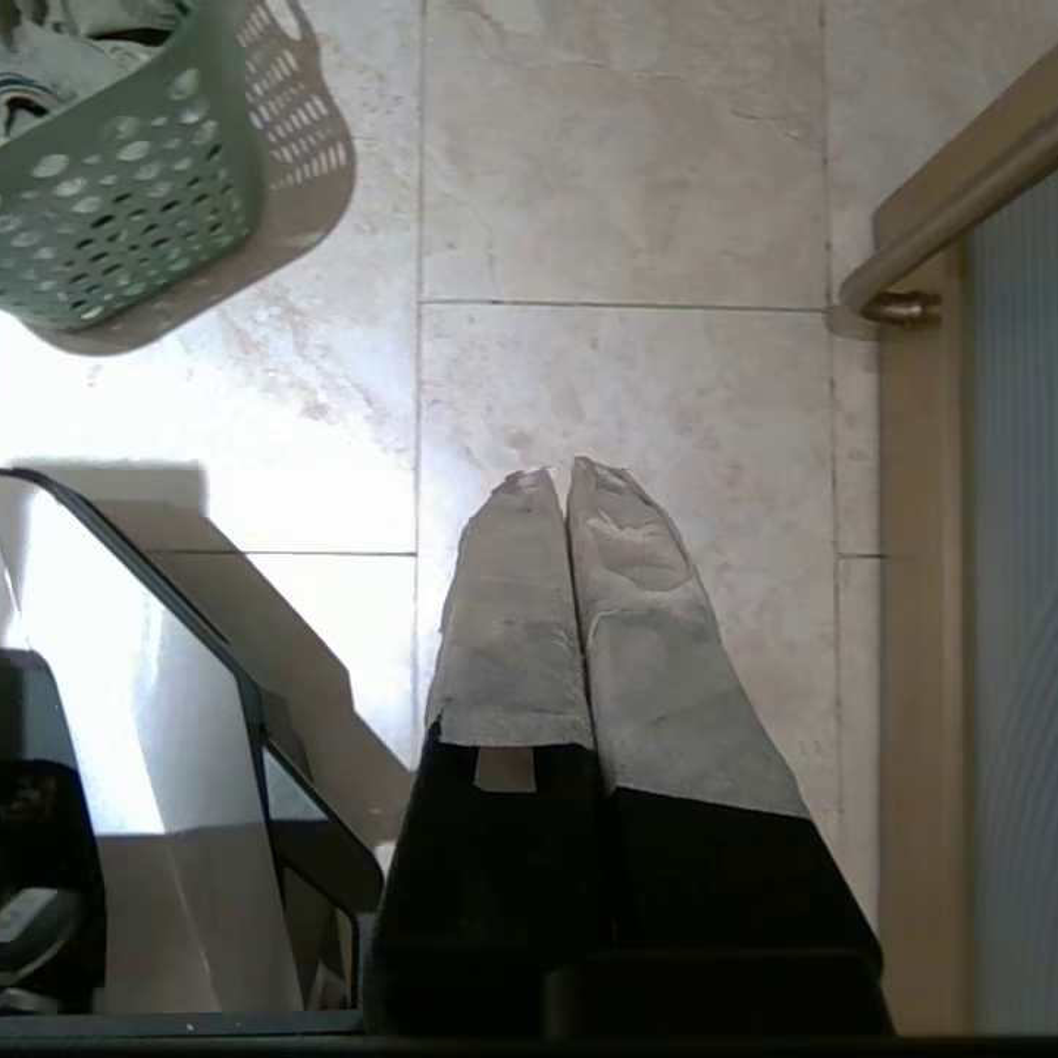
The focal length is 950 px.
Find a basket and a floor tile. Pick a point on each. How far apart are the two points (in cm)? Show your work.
Basket: at (91, 210), depth ≈ 52.7 cm
Floor tile: at (628, 137), depth ≈ 75.5 cm
Difference across the image ≈ 36.4 cm
Depth difference = 75.5 − 52.7 = 22.8 cm
Distance = √(difference across the image² + depth difference²) = √(36.4² + 22.8²) = 43.0 cm
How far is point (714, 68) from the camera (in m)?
0.76
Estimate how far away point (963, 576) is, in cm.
64.0
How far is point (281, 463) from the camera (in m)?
0.73
